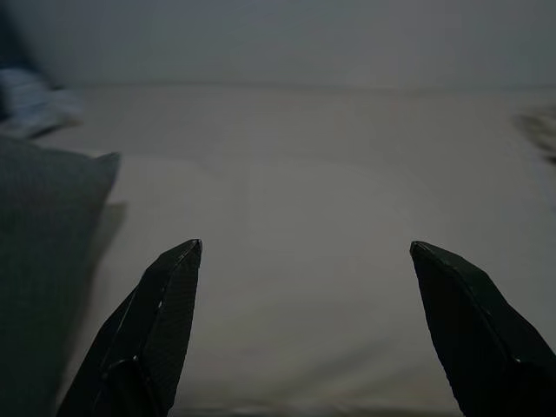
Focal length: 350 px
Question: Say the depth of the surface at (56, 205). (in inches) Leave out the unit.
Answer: 11.1

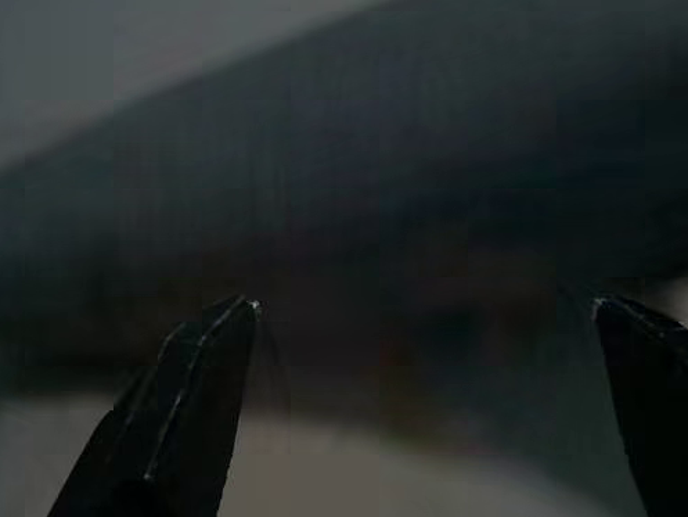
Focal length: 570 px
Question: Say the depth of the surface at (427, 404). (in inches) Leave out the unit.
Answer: 9.1

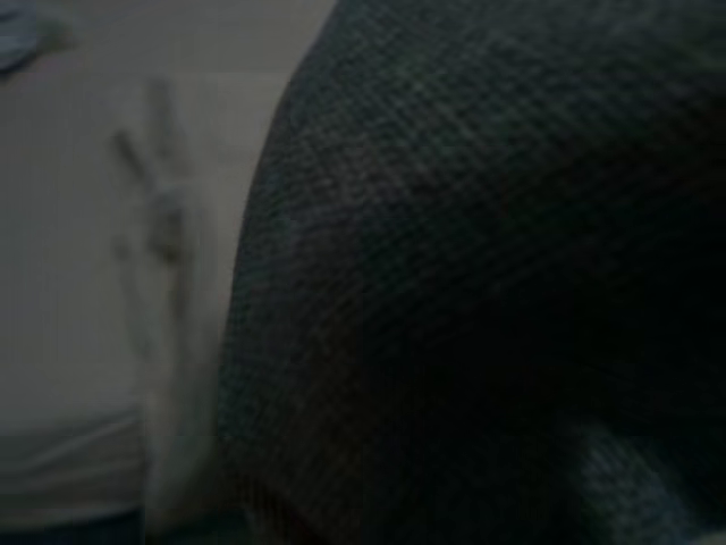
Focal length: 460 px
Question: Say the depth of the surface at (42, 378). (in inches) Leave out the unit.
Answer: 13.7

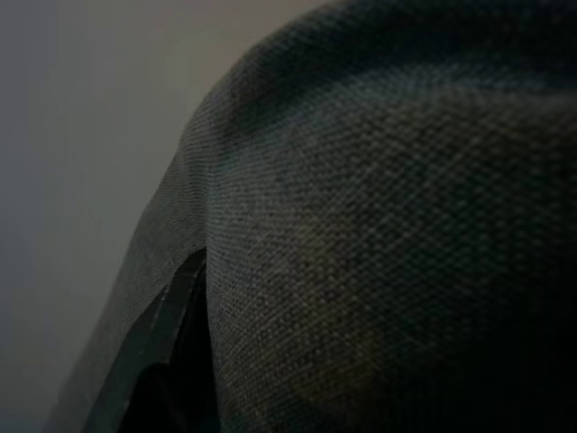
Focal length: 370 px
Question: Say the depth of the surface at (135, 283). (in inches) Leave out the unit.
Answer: 5.3

